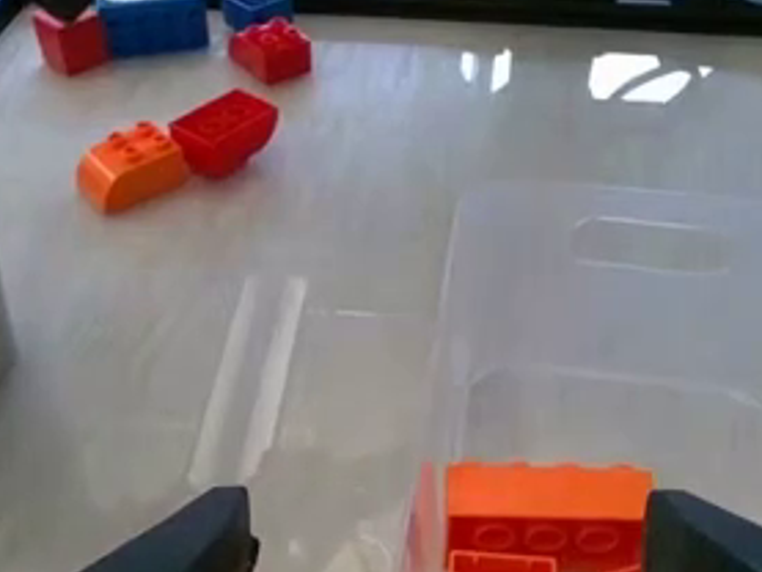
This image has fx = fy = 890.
Determine whether the red block at x=226, y=127 is narrower than 7cm.
=> yes
Looking at this photo, what's the depth of the red block at x=226, y=127?
=> 45.0cm
What size is the orange block at x=133, y=166 along its longest edge?
=> 5.3cm
How long is the red block at x=226, y=127 in actual size?
=> 5.2cm
please estimate depth for the orange block at x=133, y=166
=> 43.1cm
